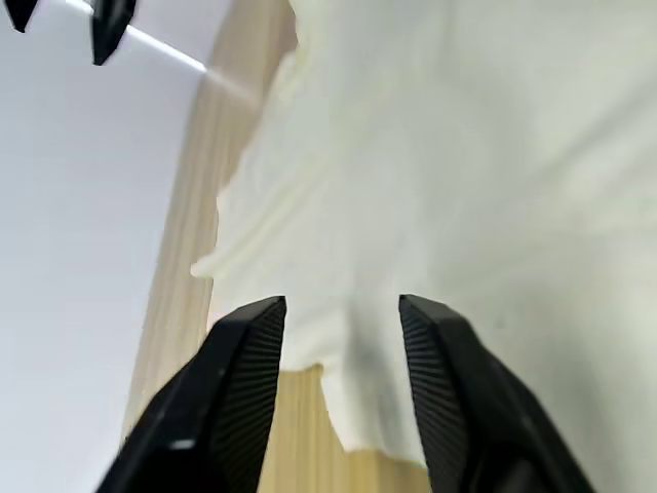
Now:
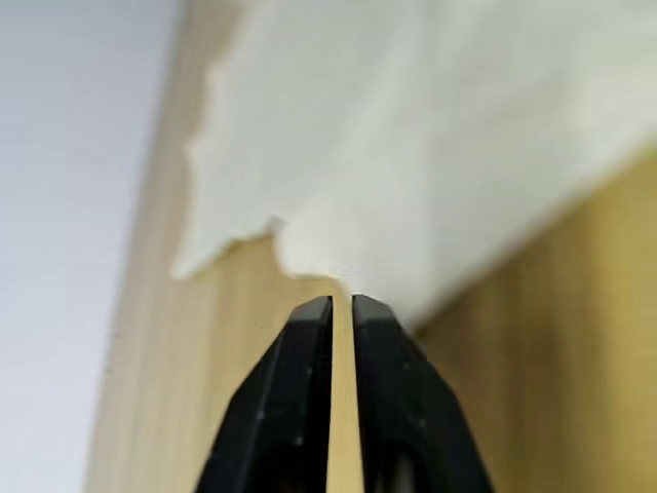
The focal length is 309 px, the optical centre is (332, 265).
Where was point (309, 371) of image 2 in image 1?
on the gripper
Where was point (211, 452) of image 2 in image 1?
on the gripper
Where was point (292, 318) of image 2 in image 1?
on the gripper
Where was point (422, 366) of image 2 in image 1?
on the gripper
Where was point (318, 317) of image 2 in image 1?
on the gripper
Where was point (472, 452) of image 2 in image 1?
on the gripper
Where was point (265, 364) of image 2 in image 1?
on the gripper
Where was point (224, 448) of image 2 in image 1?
on the gripper
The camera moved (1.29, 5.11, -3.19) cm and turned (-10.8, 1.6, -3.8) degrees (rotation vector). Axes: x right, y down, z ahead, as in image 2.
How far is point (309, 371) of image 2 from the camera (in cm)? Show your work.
In image 1: it moves with the camera, so can't triangulate
Depth: about 6.3 cm
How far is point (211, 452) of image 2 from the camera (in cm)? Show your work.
In image 1: it moves with the camera, so can't triangulate
Depth: about 5.3 cm
